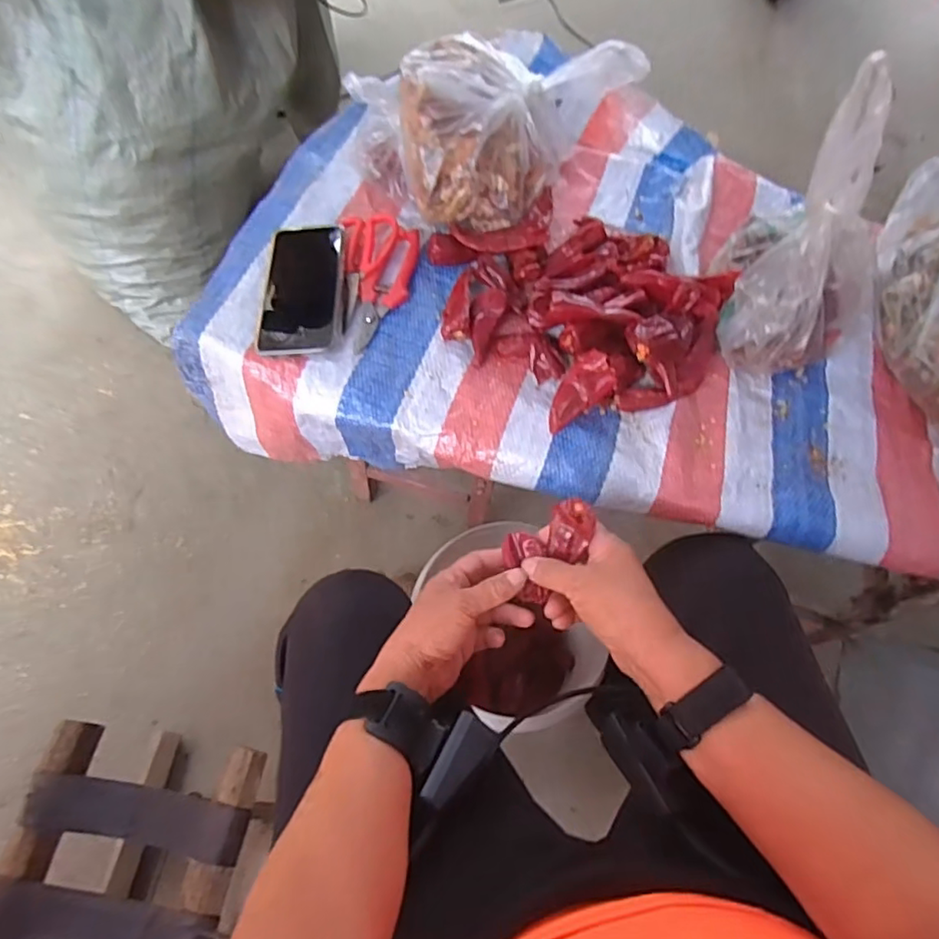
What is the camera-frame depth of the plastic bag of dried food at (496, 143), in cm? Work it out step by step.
Edge pixels: (346, 76), (646, 76)
True size across the line of sight ≈ 33.5 cm
Size in the image = 646 - 346 = 300 px
Focal length ≈ 600 px
Distance from the camera = focal length × true size / size in the image = 600 × 33.5 / 300 = 67.0 cm
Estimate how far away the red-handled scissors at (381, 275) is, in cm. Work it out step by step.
Edge pixels: (357, 216), (359, 355)
True size across the line of sight ≈ 14.4 cm
Size in the image = √((359 - 357)² + (355 - 216)²) = 139 px
Distance from the camera = focal length × true size / size in the image = 600 × 14.4 / 139 = 62.2 cm
